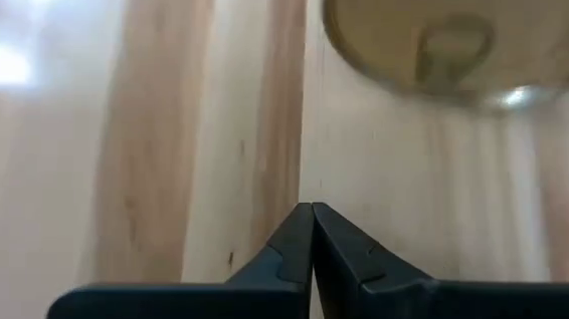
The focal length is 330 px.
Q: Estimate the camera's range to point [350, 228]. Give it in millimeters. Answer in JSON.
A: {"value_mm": 83}
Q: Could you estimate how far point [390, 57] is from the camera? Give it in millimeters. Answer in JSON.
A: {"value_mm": 133}
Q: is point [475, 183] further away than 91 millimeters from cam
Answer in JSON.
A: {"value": true}
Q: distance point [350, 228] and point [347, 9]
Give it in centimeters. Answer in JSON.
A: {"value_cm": 10.1}
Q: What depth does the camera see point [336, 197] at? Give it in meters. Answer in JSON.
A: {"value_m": 0.123}
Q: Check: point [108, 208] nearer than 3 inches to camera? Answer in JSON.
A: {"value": false}
